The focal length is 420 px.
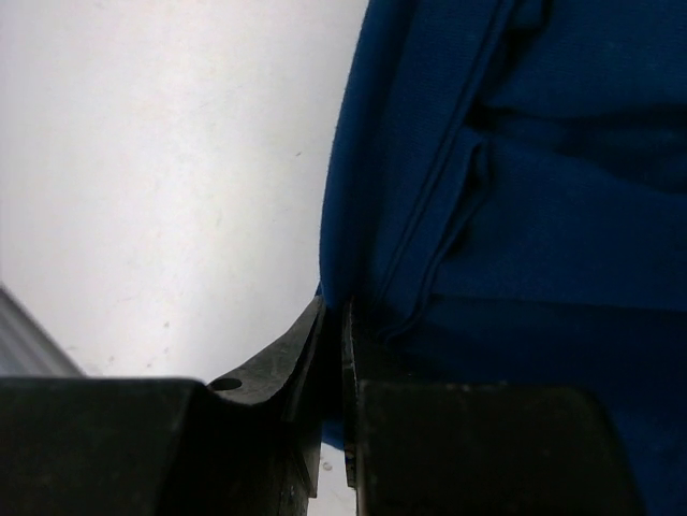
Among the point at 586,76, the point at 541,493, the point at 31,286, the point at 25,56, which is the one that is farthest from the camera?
the point at 31,286

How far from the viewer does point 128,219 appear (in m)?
0.24

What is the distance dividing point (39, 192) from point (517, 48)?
0.34m

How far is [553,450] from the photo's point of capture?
1.20 inches

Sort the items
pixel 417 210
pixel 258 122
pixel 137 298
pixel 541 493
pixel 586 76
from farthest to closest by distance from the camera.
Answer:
pixel 137 298 > pixel 258 122 > pixel 417 210 > pixel 586 76 > pixel 541 493

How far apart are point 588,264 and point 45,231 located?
1.175 feet

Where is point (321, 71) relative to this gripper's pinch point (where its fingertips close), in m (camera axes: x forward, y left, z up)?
(0.002, 0.006, 0.085)

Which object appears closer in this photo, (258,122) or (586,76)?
(586,76)

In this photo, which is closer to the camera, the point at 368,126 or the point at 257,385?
the point at 257,385

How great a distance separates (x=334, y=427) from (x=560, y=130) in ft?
0.34

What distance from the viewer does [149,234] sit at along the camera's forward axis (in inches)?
9.11

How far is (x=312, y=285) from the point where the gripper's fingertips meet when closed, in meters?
0.02

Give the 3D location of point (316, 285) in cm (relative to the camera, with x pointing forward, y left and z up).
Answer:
(16.7, 1.4, -1.2)

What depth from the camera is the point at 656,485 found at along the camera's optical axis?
0.096 ft

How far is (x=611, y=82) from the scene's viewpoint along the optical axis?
9.4 centimetres

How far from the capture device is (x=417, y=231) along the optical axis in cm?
12.4

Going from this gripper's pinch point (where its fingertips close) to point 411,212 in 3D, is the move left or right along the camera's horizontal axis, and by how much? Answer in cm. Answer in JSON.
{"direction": "right", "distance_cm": 2.3}

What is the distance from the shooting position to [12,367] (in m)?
0.39

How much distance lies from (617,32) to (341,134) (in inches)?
2.86

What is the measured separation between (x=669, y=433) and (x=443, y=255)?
71mm

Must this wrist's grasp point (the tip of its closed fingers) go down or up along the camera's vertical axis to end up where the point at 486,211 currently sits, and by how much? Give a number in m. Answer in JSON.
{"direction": "up", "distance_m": 0.031}

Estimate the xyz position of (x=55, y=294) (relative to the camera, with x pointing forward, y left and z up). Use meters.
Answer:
(0.319, 0.227, -0.029)

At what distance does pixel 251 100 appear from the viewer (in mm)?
173

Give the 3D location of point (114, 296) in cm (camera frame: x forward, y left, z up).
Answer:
(26.4, 15.0, -2.5)

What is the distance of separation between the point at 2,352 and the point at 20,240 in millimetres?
132

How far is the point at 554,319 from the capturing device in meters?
0.11
